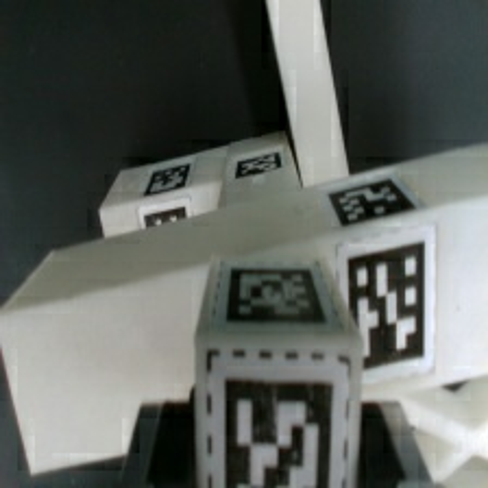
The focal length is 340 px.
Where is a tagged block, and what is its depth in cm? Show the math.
Pixel: (277, 360)
Endpoints: (197, 374), (358, 374)
Apparent size = 358 - 197 = 161 px
Physical size: about 3.0 cm
Depth = focal length * physical size / apparent size = 340 * 3.0 / 161 = 6.3 cm
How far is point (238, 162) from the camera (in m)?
0.165
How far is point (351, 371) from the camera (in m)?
0.063
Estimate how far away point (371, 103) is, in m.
0.183
